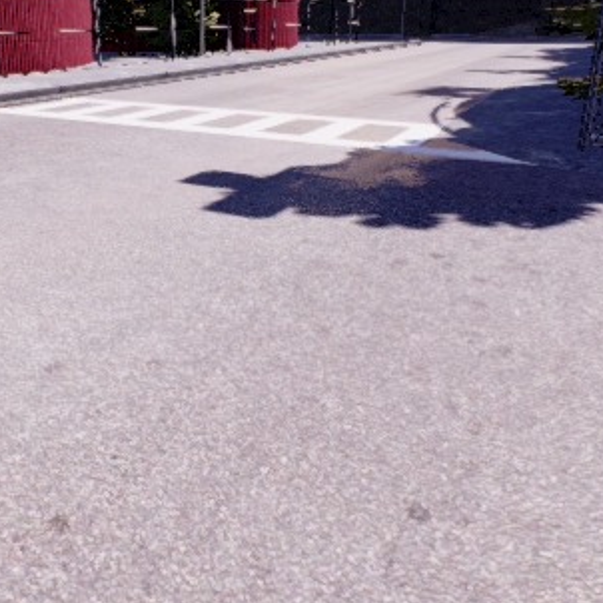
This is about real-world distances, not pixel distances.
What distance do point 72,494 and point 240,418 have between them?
36.4 inches

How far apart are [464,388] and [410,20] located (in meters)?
65.8

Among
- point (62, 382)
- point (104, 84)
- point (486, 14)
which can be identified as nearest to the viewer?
point (62, 382)

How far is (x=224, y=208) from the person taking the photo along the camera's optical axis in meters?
6.68

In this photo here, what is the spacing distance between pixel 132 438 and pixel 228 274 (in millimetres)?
2130

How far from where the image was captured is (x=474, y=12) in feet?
210

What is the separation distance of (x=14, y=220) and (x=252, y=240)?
2.42 metres

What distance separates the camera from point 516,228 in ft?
21.4

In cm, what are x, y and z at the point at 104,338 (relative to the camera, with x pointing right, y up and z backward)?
(-125, -22, -396)

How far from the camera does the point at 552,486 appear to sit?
3136 mm

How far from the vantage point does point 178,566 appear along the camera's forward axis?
2.48 m

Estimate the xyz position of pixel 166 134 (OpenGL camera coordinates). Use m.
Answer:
(-2.36, 2.92, -10.62)

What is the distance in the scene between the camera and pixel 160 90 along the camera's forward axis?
17012mm

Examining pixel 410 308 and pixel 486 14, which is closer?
pixel 410 308

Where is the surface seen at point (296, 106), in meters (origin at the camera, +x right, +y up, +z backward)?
(-0.16, 4.48, -14.32)

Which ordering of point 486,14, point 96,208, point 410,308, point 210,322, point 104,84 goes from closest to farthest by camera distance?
1. point 210,322
2. point 410,308
3. point 96,208
4. point 104,84
5. point 486,14

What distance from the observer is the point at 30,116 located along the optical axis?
12161 millimetres

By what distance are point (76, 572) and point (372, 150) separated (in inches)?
328

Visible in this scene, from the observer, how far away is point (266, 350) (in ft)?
13.1

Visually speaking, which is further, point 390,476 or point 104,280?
point 104,280

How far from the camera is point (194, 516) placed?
2713mm

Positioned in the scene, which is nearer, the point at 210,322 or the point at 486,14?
the point at 210,322

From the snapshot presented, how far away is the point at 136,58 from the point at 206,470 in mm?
29735
